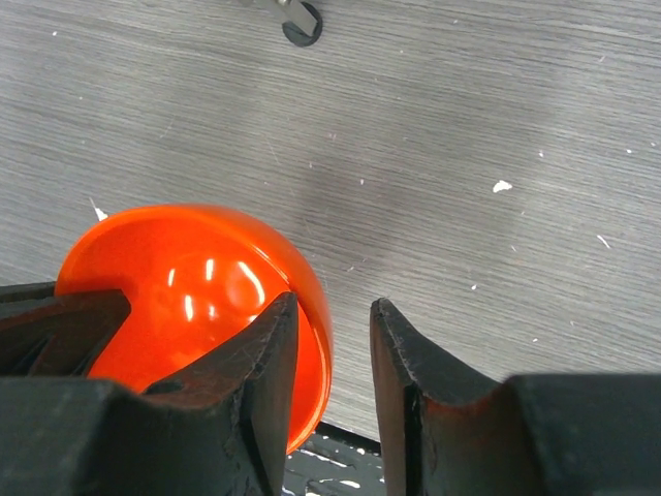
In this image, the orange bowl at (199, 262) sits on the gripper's left.
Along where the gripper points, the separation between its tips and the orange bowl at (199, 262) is 3 centimetres.
